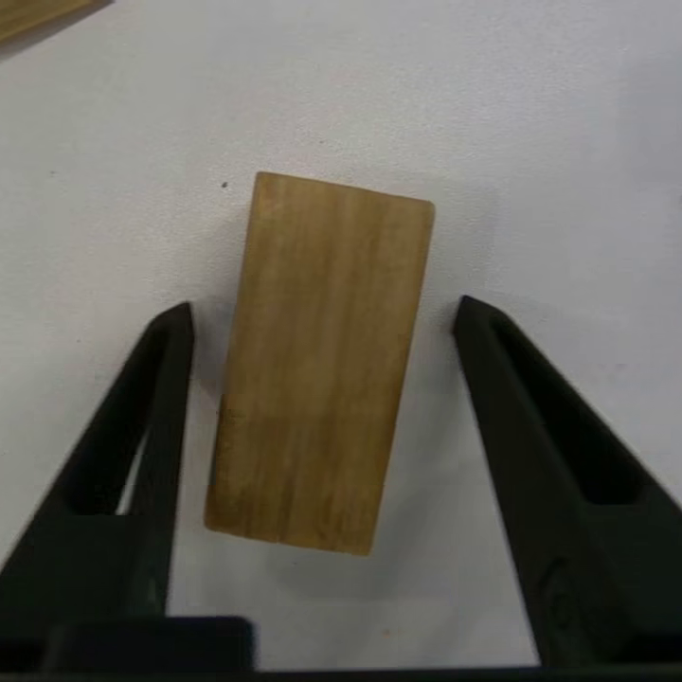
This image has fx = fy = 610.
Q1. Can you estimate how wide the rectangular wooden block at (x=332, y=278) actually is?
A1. My estimate is 1.2 inches.

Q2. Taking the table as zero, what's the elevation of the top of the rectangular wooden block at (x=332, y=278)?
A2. Its top is 0.6 inches up.

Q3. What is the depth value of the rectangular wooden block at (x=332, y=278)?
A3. Looks like 4.2 inches.

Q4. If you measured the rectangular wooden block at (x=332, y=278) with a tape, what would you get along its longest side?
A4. Best guess, 2.5 inches.

